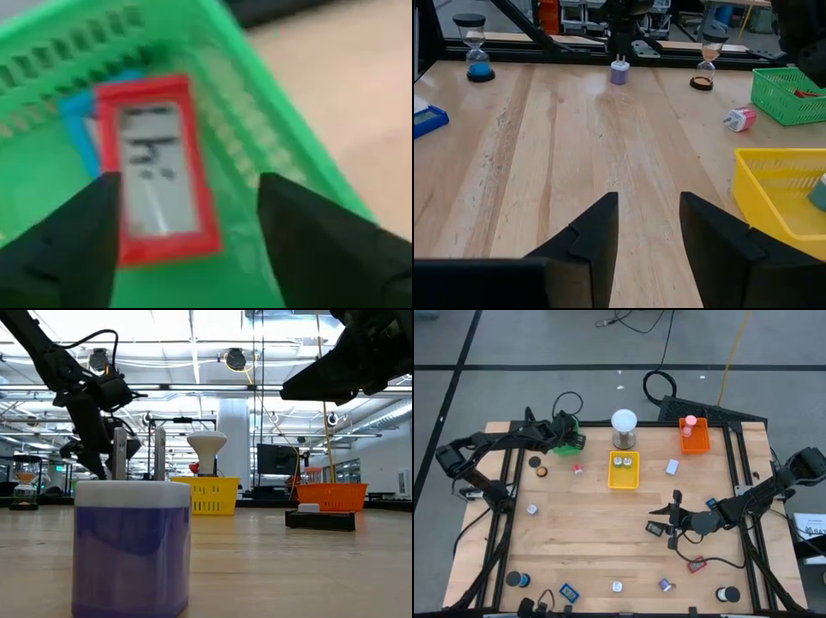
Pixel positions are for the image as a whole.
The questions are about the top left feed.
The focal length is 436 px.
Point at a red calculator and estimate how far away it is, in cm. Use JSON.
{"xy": [158, 166], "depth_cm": 14.7}
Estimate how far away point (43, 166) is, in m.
0.178
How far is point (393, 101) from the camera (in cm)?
17.7
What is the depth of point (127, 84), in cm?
15.5
